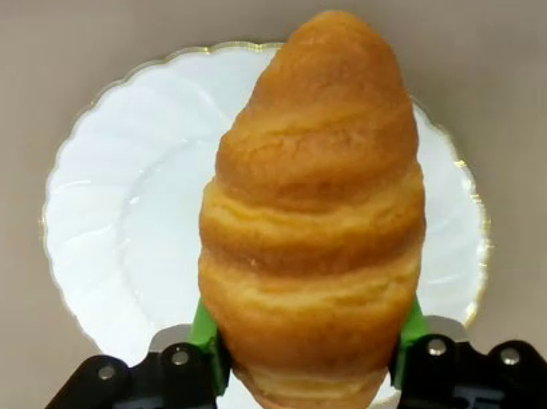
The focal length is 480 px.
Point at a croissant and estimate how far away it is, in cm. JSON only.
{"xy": [313, 218], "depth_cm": 10.9}
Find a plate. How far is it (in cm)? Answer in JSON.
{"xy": [122, 233], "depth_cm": 22.7}
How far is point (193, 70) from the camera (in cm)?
18.8
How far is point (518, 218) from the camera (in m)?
0.221
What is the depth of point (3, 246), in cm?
25.4
